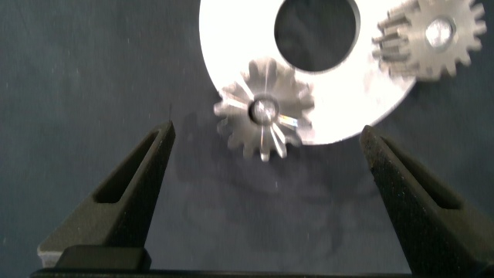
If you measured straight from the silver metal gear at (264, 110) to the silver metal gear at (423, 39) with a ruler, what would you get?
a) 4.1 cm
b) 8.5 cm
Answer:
b) 8.5 cm
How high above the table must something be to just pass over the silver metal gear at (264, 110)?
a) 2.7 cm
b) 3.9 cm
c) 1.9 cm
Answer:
b) 3.9 cm
